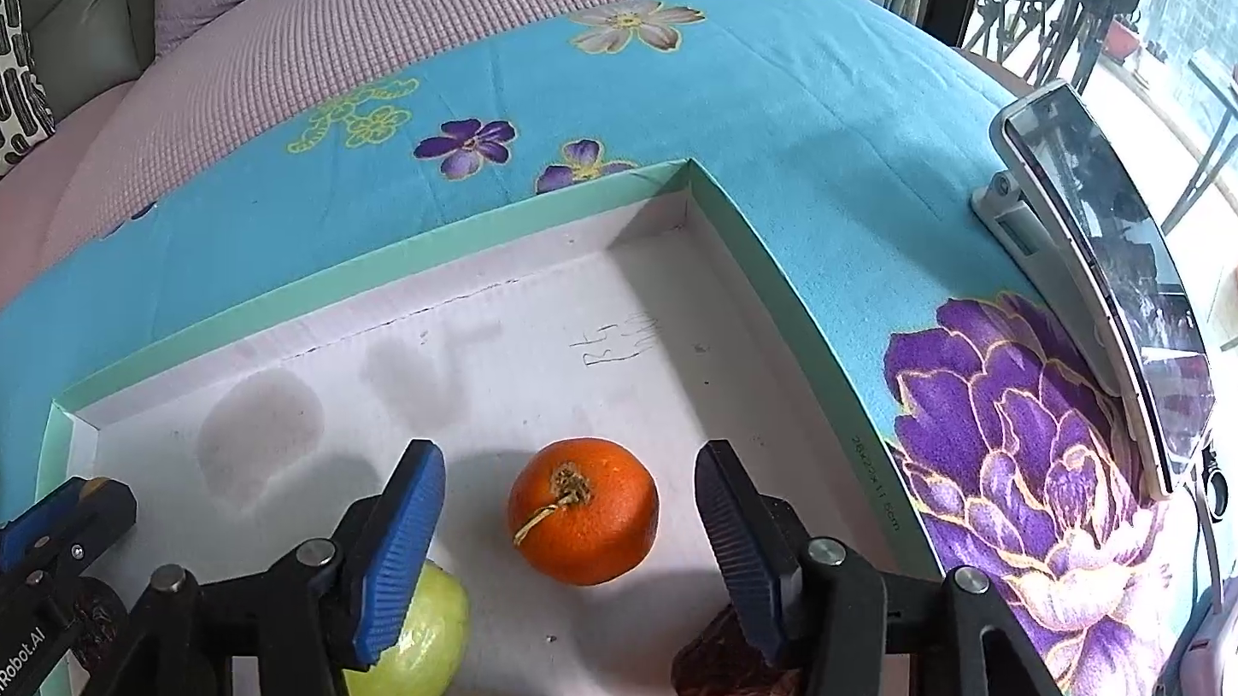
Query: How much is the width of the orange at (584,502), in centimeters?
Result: around 3 cm
